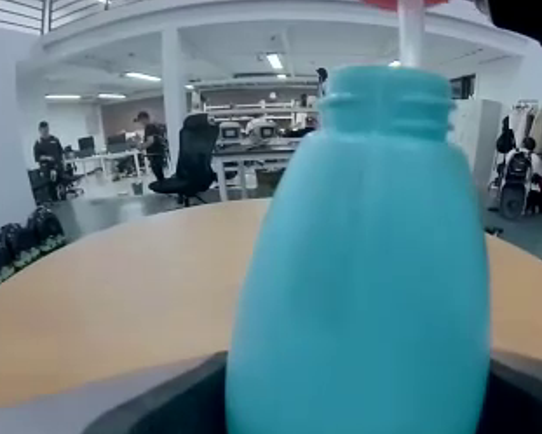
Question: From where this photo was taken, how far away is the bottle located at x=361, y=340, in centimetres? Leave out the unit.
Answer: 5.6

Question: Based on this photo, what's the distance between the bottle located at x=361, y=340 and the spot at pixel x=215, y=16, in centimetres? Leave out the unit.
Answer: 410.9

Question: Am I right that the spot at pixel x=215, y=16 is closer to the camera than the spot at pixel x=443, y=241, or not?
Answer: no

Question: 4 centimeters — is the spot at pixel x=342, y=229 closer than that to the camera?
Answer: no

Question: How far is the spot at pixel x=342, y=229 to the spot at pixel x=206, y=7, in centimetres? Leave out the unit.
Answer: 416.6

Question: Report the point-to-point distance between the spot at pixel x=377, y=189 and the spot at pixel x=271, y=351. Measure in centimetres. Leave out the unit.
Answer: 5.1

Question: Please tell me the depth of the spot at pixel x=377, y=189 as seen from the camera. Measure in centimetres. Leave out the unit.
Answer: 5.9

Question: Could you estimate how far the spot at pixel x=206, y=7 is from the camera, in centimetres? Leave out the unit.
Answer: 304.8

